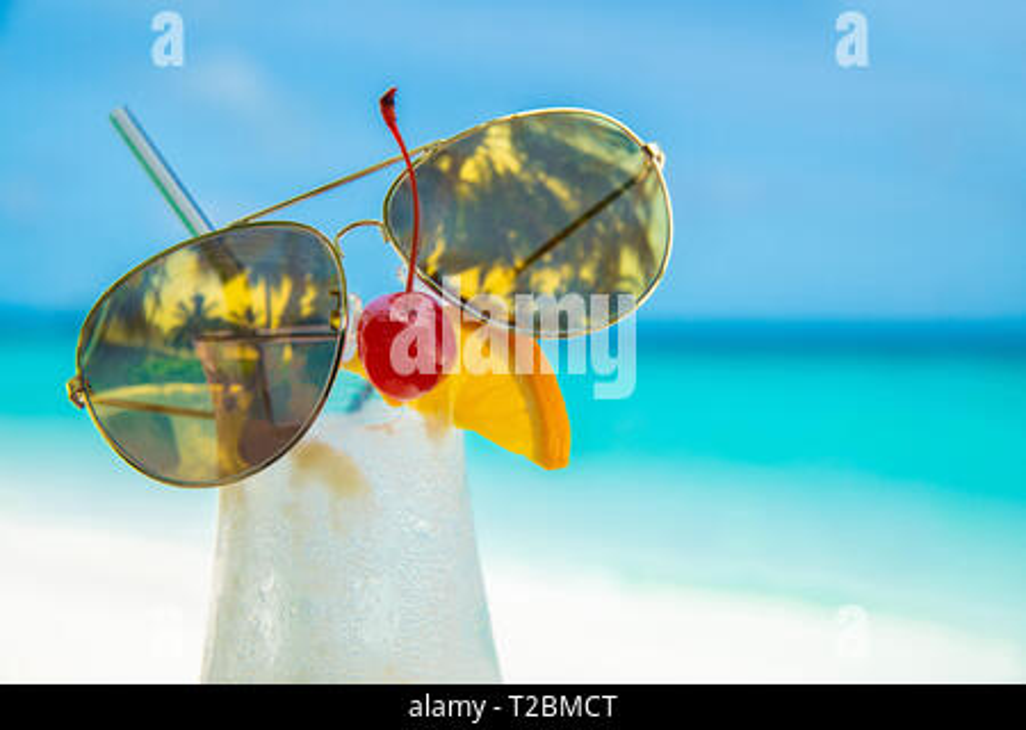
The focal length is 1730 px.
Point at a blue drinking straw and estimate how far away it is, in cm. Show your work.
Location: (160, 172)
Edges: (115, 110), (204, 231)
Span in the image = √((204 - 115)² + (231 - 110)²) = 150 px
True span ≈ 3.4 cm
Distance from the camera = focal length × true span / span in the image = 1730 × 3.4 / 150 = 39.2 cm
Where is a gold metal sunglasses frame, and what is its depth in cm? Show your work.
Location: (336, 249)
Edges: (76, 404), (655, 144)
Span in the image = √((655 - 76)² + (404 - 144)²) = 635 px
True span ≈ 13.3 cm
Distance from the camera = focal length × true span / span in the image = 1730 × 13.3 / 635 = 36.2 cm
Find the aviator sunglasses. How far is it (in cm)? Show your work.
Location: (288, 311)
Edges: (78, 407), (662, 165)
Span in the image = √((662 - 78)² + (407 - 165)²) = 632 px
True span ≈ 13.3 cm
Distance from the camera = focal length × true span / span in the image = 1730 × 13.3 / 632 = 36.4 cm
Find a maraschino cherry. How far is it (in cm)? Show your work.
Location: (404, 318)
Edges: (393, 90), (406, 400)
Span in the image = √((406 - 393)² + (400 - 90)²) = 310 px
True span ≈ 6.5 cm
Distance from the camera = focal length × true span / span in the image = 1730 × 6.5 / 310 = 36.3 cm
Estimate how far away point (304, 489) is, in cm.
36.8
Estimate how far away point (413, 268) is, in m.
0.379
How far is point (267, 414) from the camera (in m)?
0.360
